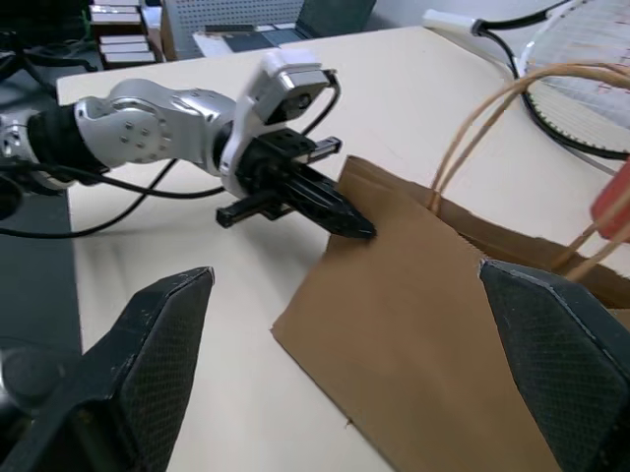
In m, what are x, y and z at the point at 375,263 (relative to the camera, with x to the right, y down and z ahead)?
(0.043, 0.018, 0.257)

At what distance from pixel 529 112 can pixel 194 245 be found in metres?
0.531

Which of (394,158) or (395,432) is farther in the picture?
(394,158)

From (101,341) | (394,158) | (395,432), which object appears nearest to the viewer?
(101,341)

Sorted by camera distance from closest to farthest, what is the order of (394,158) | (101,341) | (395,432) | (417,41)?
(101,341) < (395,432) < (394,158) < (417,41)

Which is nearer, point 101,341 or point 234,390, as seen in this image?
point 101,341

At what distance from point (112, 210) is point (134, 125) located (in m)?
0.130

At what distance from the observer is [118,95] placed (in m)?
0.280

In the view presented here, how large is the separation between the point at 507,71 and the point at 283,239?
22.14 inches

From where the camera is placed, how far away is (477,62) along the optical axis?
0.694 m

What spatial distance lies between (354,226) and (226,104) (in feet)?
0.454

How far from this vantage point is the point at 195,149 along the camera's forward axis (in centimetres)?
30.0

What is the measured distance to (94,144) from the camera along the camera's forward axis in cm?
28.7

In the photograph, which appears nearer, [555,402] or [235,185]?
[555,402]

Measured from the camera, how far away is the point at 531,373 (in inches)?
3.20

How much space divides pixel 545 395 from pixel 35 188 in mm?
357

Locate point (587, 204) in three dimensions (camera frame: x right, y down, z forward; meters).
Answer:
(0.336, -0.038, 0.466)

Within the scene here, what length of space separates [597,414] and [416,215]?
7.01 inches

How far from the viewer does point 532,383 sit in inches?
3.18

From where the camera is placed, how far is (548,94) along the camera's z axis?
0.615 m

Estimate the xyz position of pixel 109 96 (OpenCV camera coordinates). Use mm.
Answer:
(-150, -104, 287)

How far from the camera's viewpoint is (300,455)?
249 millimetres

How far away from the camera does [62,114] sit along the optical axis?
28.6cm
